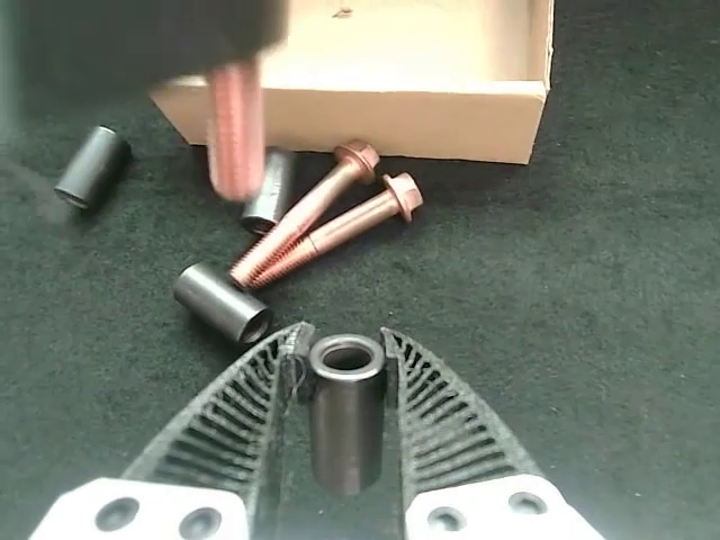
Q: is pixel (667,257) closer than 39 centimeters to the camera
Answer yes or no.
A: Yes
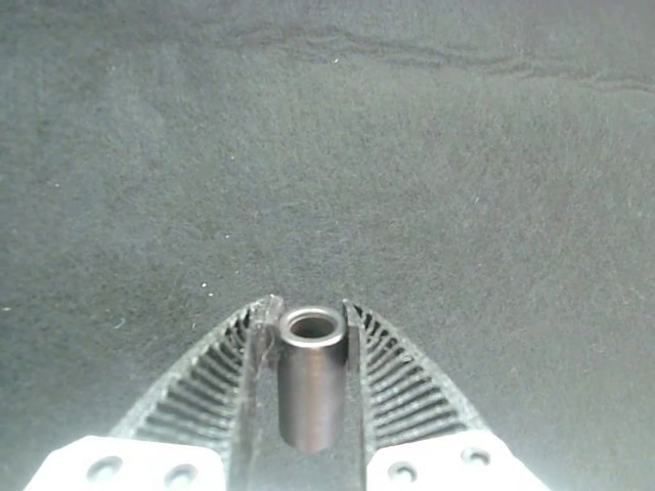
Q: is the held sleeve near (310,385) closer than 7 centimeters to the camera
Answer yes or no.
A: No
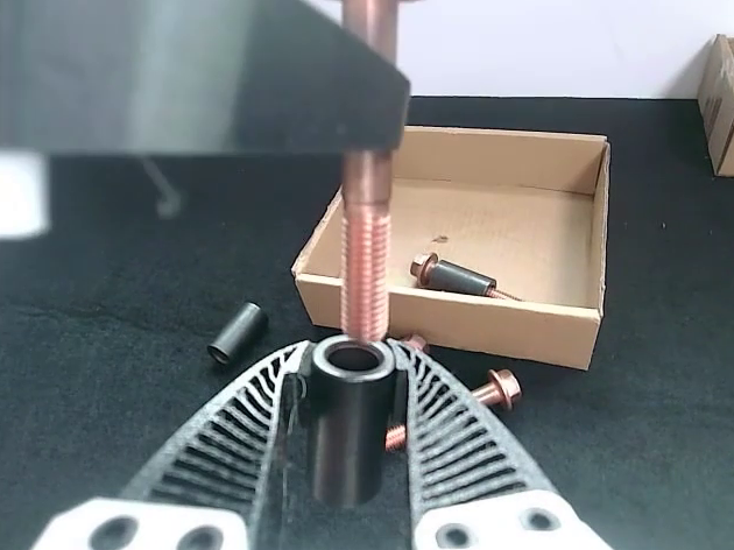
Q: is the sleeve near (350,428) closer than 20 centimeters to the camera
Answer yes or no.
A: Yes
